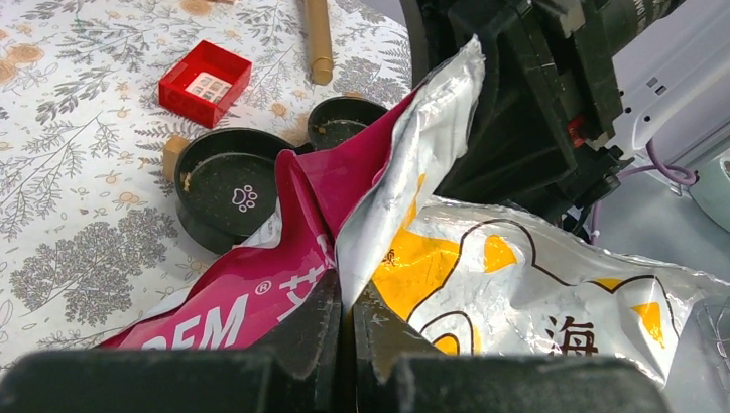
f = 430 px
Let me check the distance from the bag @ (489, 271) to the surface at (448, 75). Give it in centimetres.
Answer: 10.9 cm
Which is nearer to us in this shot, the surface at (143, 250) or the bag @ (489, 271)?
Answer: The bag @ (489, 271)
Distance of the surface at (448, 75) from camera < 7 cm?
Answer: No
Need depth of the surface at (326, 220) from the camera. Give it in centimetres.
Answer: 14.6 cm
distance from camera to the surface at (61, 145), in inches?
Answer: 16.0 in
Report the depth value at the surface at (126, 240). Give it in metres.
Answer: 0.375 m
